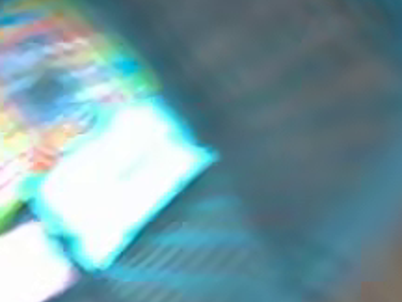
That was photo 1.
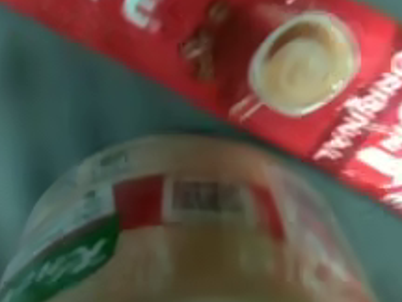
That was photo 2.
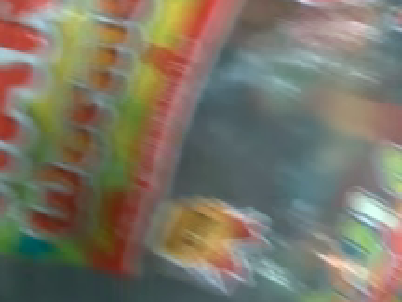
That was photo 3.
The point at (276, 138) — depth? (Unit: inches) 7
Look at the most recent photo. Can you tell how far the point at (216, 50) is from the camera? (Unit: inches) 6
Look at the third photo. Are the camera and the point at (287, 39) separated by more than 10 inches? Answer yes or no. No.
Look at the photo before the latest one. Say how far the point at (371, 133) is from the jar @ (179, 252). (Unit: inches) 2
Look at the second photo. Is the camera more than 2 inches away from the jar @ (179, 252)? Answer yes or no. Yes.
